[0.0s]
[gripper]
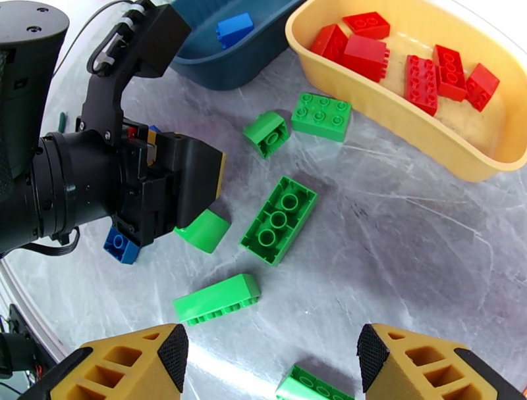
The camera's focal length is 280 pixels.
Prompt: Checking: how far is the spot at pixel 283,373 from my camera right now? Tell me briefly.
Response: 0.197 m.

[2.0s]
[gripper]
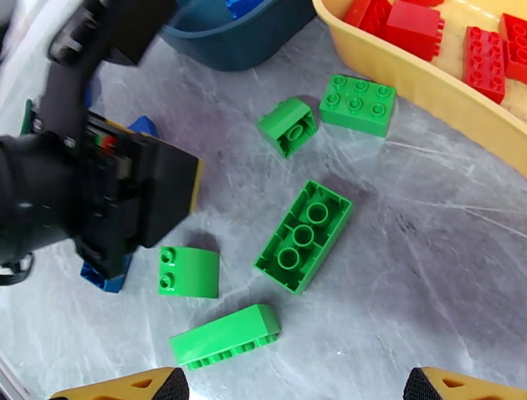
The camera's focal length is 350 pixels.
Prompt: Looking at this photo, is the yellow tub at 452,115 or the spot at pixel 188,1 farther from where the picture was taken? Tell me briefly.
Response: I think the spot at pixel 188,1.

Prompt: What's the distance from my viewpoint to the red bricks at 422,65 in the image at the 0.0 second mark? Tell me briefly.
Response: Approximately 0.220 m.

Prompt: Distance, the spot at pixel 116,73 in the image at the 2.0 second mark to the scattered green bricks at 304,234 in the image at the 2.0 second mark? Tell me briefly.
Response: The distance is about 0.273 m.

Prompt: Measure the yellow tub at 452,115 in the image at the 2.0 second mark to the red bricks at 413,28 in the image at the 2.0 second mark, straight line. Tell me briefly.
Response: About 0.074 m.

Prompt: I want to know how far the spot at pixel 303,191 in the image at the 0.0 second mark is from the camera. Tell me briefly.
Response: About 0.218 m from the camera.

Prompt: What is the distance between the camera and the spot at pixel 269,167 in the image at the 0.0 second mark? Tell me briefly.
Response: Approximately 0.247 m.

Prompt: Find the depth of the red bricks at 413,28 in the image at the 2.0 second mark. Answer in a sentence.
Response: The camera is 0.217 m from the red bricks at 413,28 in the image at the 2.0 second mark.

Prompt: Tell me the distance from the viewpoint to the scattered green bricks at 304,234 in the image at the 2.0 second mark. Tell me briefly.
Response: I'd say 0.214 m.

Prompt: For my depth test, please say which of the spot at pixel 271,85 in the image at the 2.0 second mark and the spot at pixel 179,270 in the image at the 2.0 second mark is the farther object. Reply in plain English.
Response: The spot at pixel 271,85 in the image at the 2.0 second mark, by depth.

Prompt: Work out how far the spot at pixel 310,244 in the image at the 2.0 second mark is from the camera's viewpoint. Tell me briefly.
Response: Its depth is about 0.208 m.

